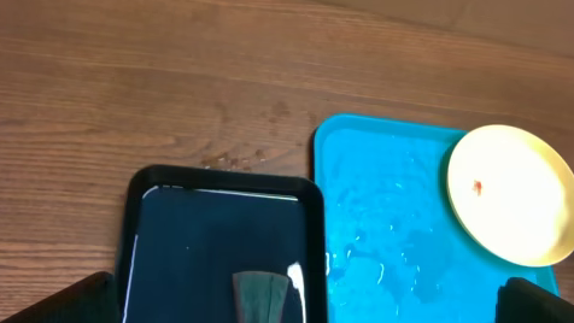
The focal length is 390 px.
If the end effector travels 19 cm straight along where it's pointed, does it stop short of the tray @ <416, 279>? Yes
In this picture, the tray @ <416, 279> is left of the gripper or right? Right
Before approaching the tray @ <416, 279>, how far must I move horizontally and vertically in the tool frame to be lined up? 11.9 cm to the right, 24.1 cm down
